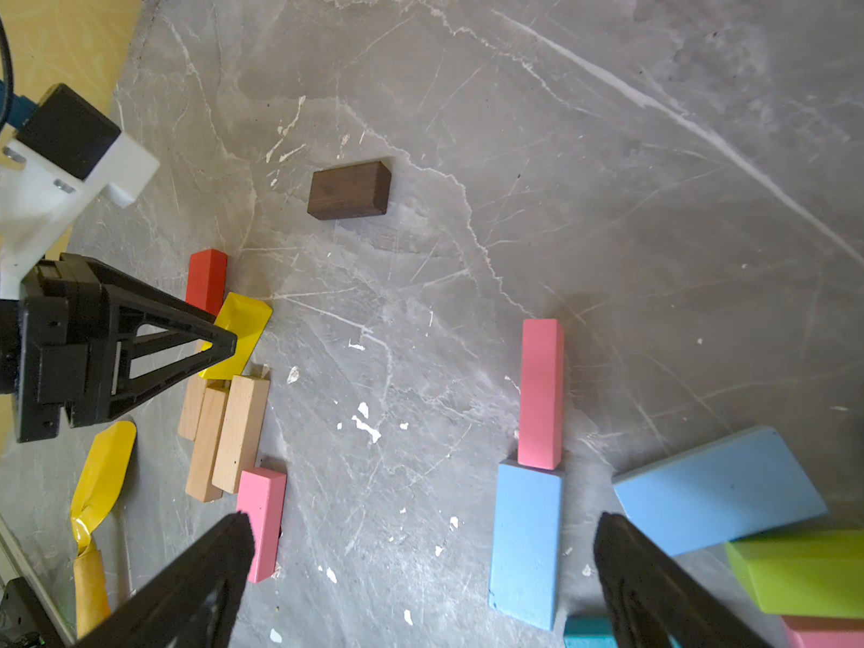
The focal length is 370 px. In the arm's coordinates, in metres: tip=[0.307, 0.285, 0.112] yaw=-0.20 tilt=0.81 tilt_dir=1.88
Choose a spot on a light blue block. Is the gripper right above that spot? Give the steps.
Light blue block: pixel (525, 538)
Where the gripper would land: (504, 481)
Gap right in the image ~ 0.008 m
Gap up in the image ~ -0.022 m
Image right, in the arm's axes = (cos(yaw), sin(yaw)) = (cos(-0.20), sin(-0.20)) = (0.980, -0.199)
Image up, in the arm's axes = (-sin(yaw), cos(yaw)) = (0.199, 0.980)
Move = gap right * image right + gap up * image up = 0.008 * (0.980, -0.199) + (-0.022) * (0.199, 0.980) = (0.003, -0.023) m
Goal = tip + move = (0.307, 0.285) + (0.003, -0.023) = (0.310, 0.262) m
Distance to move = sqrt(0.003**2 + (-0.023)**2) = 0.023 m
Lined up (within 0.02 m)? 0.023 >= 0.02, so no
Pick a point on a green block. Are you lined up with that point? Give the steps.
Green block: pixel (828, 572)
Where the gripper would land: (504, 481)
Gap right in the image ~ 0.102 m
Gap up in the image ~ -0.016 m
Image right, in the arm's axes = (cos(yaw), sin(yaw)) = (cos(-0.20), sin(-0.20)) = (0.980, -0.199)
Image up, in the arm's axes = (-sin(yaw), cos(yaw)) = (0.199, 0.980)
Move = gap right * image right + gap up * image up = 0.102 * (0.980, -0.199) + (-0.016) * (0.199, 0.980) = (0.097, -0.036) m
Goal = tip + move = (0.307, 0.285) + (0.097, -0.036) = (0.404, 0.249) m
Distance to move = sqrt(0.097**2 + (-0.036)**2) = 0.103 m
Lined up (within 0.02 m)? 0.103 >= 0.02, so no
